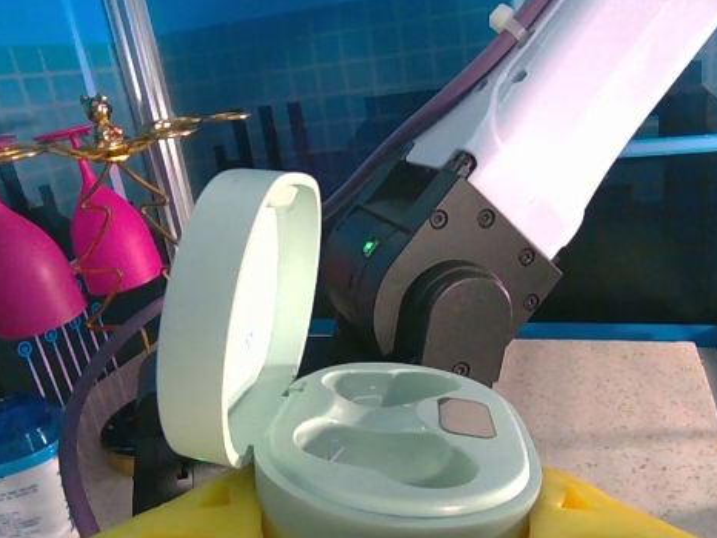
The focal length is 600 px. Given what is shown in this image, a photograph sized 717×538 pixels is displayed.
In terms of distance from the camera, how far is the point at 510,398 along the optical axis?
58.9 cm

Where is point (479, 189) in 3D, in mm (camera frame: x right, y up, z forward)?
(40, 26, 196)

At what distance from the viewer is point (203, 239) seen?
2.86 inches

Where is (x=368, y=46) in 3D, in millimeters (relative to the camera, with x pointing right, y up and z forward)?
(13, 266, 727)

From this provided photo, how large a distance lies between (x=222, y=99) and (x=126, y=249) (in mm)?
285

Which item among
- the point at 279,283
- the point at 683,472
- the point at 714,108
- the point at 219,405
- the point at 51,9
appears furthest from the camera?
the point at 51,9

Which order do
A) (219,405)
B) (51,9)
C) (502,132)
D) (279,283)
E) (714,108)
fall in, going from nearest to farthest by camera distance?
1. (219,405)
2. (279,283)
3. (502,132)
4. (714,108)
5. (51,9)

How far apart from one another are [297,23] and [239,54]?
9.3cm

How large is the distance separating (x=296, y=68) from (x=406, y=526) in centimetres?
76.4

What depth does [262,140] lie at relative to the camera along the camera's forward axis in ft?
2.69

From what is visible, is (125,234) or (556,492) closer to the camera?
(556,492)

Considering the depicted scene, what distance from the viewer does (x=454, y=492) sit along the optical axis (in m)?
0.07

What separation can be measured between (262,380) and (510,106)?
0.14 meters

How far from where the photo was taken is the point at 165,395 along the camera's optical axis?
68mm

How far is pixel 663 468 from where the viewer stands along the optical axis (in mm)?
457

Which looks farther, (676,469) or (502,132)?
(676,469)

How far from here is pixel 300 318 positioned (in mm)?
115

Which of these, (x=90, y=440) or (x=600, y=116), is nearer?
(x=600, y=116)

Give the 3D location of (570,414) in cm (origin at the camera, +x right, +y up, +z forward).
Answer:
(19.8, -13.6, 54.7)

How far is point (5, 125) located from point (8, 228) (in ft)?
0.63

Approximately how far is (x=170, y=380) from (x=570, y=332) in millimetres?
735

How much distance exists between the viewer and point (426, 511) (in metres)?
0.07

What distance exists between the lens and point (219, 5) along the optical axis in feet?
2.55
